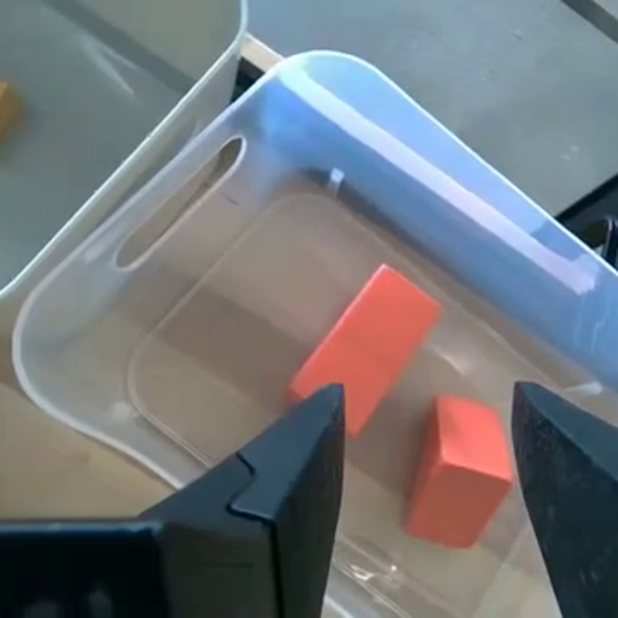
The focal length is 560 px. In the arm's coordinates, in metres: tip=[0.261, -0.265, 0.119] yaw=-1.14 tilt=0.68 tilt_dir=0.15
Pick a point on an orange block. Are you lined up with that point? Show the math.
Orange block: pixel (464, 478)
Where the gripper would land if it went straight down: (341, 441)
Error right in the picture ≈ 0.042 m
Error up in the picture ≈ -0.014 m
Picture right, in the arm's axes = (cos(yaw), sin(yaw)) = (cos(-1.14), sin(-1.14)) = (0.418, -0.909)
Picture up, in the arm's axes = (-sin(yaw), cos(yaw)) = (0.909, 0.418)
Move = error right × picture right + error up × picture up = 0.042 × (0.418, -0.909) + (-0.014) × (0.909, 0.418) = (0.005, -0.044) m
Target = tip + move = (0.261, -0.265) + (0.005, -0.044) = (0.266, -0.309) m
Distance to move = √(0.005² + (-0.044)²) = 0.044 m
Lined up (within 0.02 m)? 0.044 ≥ 0.02, so no
